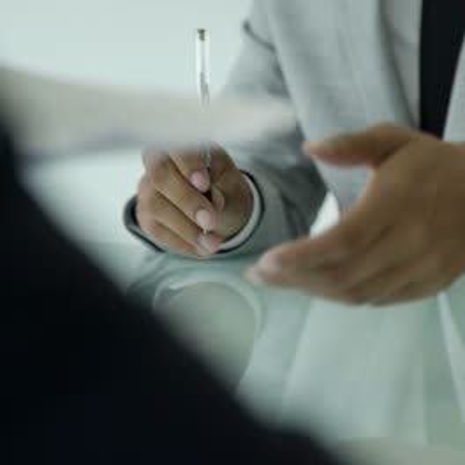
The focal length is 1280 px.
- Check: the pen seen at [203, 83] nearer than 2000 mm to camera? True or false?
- True
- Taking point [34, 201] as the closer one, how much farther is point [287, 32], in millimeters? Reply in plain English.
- About 744 mm further away.
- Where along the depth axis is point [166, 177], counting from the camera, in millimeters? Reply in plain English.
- It's roughly 907 mm from the lens.
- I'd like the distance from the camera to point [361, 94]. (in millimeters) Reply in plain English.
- Depth: 1113 mm.
